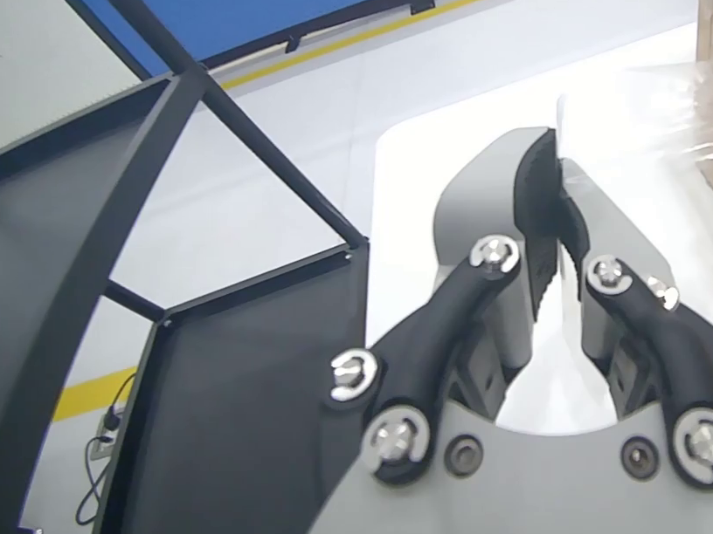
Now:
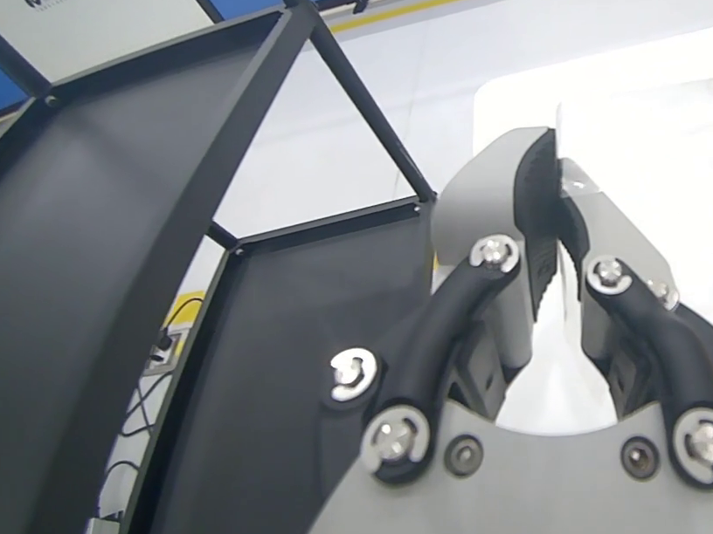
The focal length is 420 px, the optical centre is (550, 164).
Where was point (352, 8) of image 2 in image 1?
[284, 47]
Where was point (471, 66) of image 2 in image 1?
[411, 96]
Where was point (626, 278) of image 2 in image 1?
on the gripper
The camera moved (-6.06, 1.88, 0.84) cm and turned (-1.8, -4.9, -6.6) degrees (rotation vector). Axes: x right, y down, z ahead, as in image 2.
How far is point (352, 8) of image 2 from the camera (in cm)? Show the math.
Match in image 1: (284, 47)
Lens distortion: too large to triangulate
Estimated depth ≈ 236.1 cm
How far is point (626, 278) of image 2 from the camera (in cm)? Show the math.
Match in image 1: it moves with the camera, so can't triangulate
Estimated depth ≈ 8.8 cm
